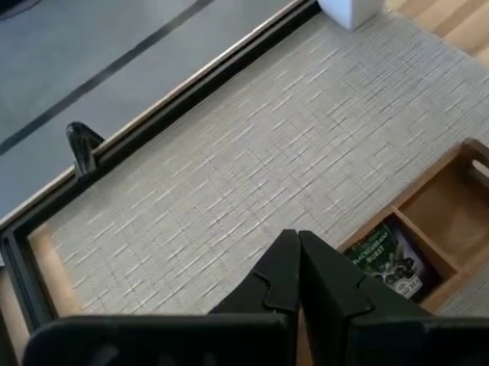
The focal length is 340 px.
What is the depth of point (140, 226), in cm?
36.9
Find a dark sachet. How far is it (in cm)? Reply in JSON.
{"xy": [384, 260], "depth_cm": 26.3}
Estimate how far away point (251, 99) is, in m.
0.40
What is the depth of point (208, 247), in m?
0.34
